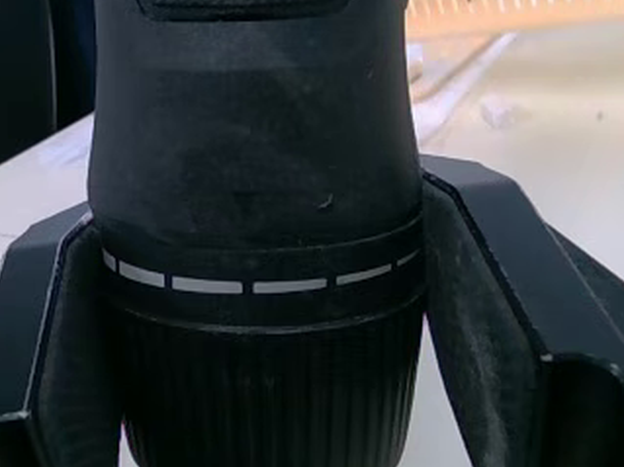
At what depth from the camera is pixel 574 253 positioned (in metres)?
0.07

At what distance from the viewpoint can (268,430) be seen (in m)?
0.08

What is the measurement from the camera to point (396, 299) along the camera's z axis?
3.34 inches

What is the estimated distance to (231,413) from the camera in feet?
0.27

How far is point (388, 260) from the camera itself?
8.2 centimetres

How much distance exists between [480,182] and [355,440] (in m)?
0.03

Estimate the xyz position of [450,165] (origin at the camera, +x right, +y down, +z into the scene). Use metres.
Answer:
(0.016, -0.008, 0.092)

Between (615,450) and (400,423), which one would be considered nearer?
(615,450)

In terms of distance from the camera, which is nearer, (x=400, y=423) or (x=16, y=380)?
(x=16, y=380)

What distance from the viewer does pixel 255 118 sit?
0.07 metres

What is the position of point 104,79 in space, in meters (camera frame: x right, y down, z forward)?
(-0.022, -0.017, 0.079)

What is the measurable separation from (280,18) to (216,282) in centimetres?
2.7

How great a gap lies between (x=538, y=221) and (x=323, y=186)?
0.02 metres

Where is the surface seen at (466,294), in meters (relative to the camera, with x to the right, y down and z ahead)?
(0.014, 0.006, 0.077)

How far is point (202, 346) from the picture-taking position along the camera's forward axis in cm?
7.9

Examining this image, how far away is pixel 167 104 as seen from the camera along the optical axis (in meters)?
0.07

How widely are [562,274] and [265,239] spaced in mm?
27

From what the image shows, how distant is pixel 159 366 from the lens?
82 millimetres

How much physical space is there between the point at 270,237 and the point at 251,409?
0.064 feet
